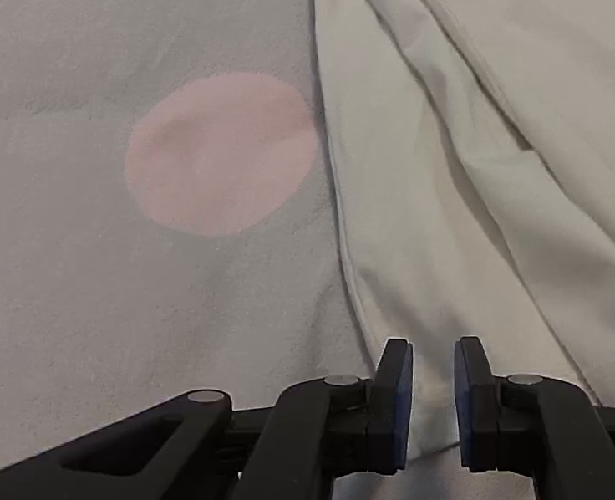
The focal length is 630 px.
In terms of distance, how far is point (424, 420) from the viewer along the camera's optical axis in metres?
0.178

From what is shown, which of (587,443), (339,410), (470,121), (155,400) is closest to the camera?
(587,443)

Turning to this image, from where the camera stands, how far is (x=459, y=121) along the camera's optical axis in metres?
0.218

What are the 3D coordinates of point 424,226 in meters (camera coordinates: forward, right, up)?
(0.198, 0.037, 0.008)

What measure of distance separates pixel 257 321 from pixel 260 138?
0.070 meters

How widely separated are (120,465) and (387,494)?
0.349ft

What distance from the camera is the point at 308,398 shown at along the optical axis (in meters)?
0.101

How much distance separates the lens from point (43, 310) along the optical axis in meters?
0.185

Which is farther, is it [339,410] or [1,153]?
[1,153]

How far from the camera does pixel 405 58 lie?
24.1 centimetres

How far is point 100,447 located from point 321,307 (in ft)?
0.396

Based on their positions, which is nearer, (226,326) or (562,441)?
(562,441)

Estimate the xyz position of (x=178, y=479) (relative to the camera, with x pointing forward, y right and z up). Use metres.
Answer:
(0.078, -0.018, -0.030)

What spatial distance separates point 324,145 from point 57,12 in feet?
0.424

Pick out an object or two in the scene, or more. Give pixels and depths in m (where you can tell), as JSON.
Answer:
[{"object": "cream garment", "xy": [520, 115]}, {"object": "dotted bedspread", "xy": [19, 23], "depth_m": 0.231}]

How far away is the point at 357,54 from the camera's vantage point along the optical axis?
24.0 centimetres

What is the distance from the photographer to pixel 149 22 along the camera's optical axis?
0.243 metres

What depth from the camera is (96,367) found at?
180 millimetres
